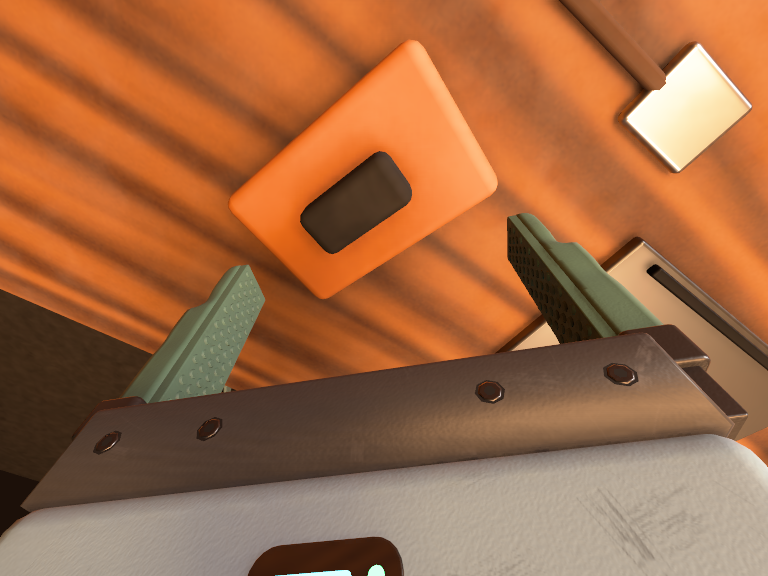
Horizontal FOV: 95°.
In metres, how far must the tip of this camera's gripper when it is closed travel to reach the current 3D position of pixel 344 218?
0.045

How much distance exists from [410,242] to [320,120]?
8.4 centimetres

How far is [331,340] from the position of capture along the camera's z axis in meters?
0.300

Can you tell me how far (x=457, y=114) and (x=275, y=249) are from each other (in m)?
0.131

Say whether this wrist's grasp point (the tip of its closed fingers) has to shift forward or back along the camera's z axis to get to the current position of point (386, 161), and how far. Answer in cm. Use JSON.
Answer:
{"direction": "forward", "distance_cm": 1.9}

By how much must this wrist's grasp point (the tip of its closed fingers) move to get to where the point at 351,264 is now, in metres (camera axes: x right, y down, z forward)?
(-0.018, -0.003, 0.071)

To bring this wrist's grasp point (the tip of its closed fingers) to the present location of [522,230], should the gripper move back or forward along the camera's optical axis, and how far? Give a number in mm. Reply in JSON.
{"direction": "back", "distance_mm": 24}

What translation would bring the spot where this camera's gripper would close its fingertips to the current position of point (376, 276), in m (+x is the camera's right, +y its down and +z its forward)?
(-0.003, 0.003, 0.110)

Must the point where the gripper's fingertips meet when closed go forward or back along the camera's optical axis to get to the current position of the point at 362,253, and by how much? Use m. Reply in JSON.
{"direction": "forward", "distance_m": 0.066}

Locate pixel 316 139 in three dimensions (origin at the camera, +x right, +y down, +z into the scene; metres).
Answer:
(-0.035, -0.078, 0.183)

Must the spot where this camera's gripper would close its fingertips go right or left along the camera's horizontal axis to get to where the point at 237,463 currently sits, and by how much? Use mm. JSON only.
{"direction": "left", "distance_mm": 21}

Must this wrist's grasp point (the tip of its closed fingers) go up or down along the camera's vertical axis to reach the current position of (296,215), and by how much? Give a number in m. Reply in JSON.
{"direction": "up", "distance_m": 0.031}

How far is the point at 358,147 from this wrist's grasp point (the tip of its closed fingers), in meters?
0.071

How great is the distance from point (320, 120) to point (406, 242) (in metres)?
0.082

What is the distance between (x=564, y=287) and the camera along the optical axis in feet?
0.318

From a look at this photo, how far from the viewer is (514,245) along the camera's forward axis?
0.450 feet

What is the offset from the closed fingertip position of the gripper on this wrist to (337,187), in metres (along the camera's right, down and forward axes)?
(-0.021, -0.040, 0.027)

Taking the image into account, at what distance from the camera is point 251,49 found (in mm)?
187

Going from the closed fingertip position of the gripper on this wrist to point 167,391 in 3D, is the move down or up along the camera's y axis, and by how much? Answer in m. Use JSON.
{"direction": "down", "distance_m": 0.040}

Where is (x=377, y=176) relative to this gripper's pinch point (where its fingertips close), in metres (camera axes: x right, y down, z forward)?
(0.000, -0.043, 0.020)
